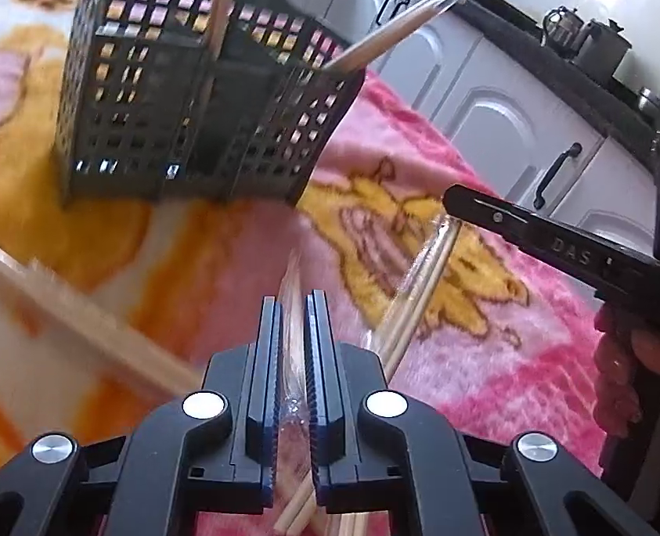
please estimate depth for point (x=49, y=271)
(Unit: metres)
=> 0.209 metres.
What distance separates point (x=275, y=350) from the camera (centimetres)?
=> 10.0 centimetres.
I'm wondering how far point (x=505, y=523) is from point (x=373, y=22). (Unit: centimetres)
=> 142.5 centimetres.
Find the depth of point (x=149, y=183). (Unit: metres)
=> 0.275 metres.
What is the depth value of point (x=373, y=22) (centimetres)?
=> 127.4 centimetres.
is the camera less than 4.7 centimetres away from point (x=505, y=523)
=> No.
